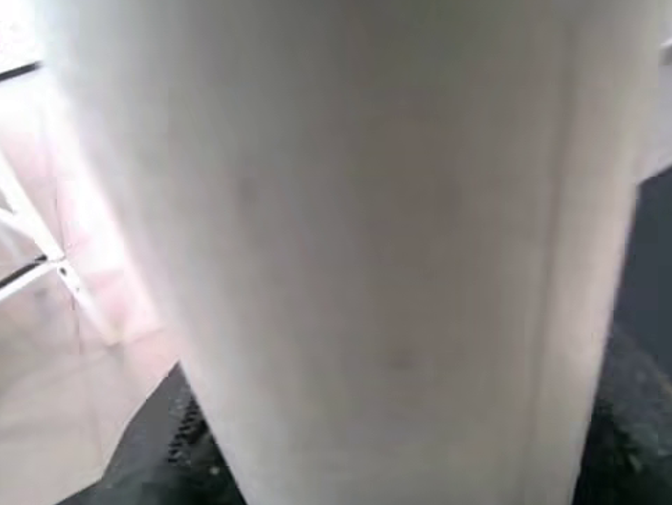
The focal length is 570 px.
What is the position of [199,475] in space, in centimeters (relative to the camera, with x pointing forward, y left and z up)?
(6.2, 1.5, -2.4)

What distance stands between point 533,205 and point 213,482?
44 mm

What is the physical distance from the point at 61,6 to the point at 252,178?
1.9 cm

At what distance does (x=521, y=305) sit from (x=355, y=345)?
0.051ft

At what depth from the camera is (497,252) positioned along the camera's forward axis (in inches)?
1.89

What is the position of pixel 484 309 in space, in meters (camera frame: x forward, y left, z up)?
(0.051, -0.014, -0.005)

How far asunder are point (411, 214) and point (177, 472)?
38 millimetres

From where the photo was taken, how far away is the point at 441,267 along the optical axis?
1.90 inches

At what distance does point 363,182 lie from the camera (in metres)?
0.044

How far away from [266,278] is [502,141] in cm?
2.3

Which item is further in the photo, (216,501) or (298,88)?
(216,501)

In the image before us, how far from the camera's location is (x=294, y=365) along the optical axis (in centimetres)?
5.5

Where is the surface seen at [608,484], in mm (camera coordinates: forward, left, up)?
(60, -29, -25)

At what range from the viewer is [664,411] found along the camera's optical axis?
61 millimetres

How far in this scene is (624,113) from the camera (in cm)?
4.5

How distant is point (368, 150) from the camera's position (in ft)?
0.140

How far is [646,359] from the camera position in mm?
69

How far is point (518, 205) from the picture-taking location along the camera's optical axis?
0.046 metres

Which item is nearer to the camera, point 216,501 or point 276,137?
point 276,137
